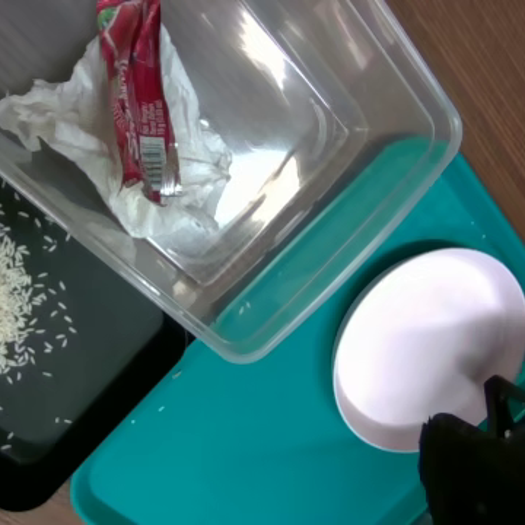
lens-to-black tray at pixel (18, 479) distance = 358 mm
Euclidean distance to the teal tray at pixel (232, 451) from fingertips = 337 mm
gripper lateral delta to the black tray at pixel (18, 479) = left: 136 mm
